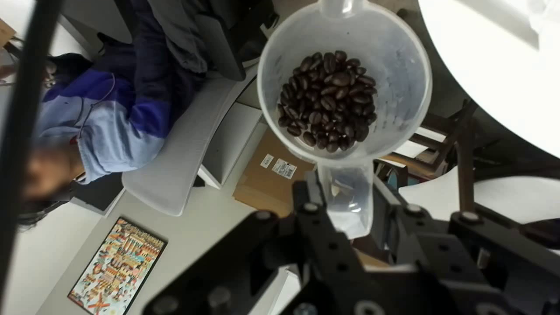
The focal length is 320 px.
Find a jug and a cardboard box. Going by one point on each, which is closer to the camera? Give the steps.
Jug: at (352, 26), depth ≈ 16.5 cm
Cardboard box: at (274, 169), depth ≈ 258.2 cm
Depths: 16.5 < 258.2
Answer: jug
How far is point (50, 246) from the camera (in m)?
2.745
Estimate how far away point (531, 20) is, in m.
0.345
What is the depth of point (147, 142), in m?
0.960
